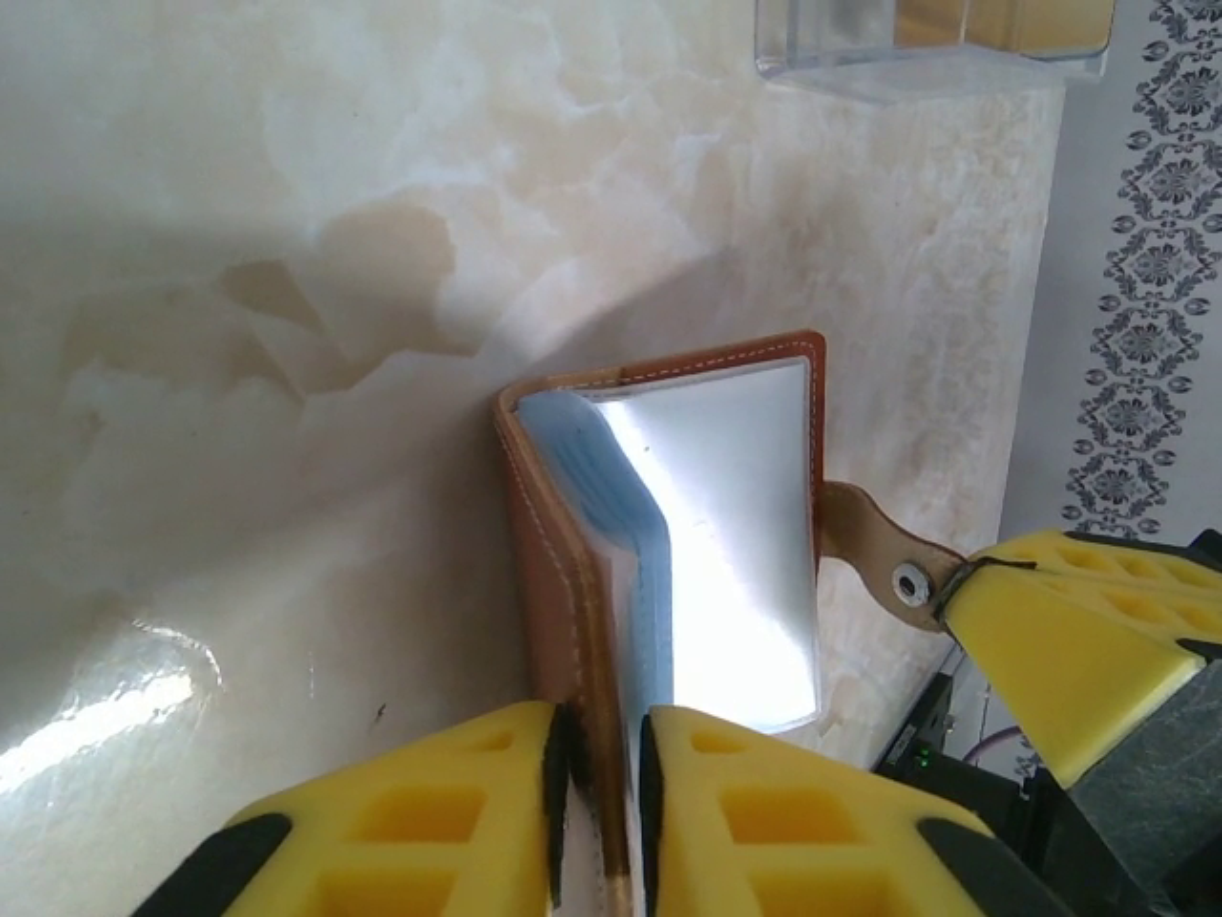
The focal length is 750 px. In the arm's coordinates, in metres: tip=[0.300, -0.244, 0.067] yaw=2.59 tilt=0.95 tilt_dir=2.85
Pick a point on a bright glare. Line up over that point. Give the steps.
Bright glare: pixel (142, 705)
Where the gripper would land: (604, 739)
Offset right in the image ≈ -0.032 m
Offset up in the image ≈ 0.000 m
Image right, in the arm's axes = (cos(yaw), sin(yaw)) = (cos(2.59), sin(2.59)) = (-0.852, 0.524)
Image up, in the arm's axes = (-sin(yaw), cos(yaw)) = (-0.524, -0.852)
Move = offset right × image right + offset up × image up = -0.032 × (-0.852, 0.524) + 0.000 × (-0.524, -0.852) = (0.027, -0.017) m
Goal = tip + move = (0.300, -0.244) + (0.027, -0.017) = (0.327, -0.261) m
Length of the move = √(0.027² + (-0.017)²) = 0.032 m
Lined up before the move (within 0.02 m)? 0.032 ≥ 0.02, so no
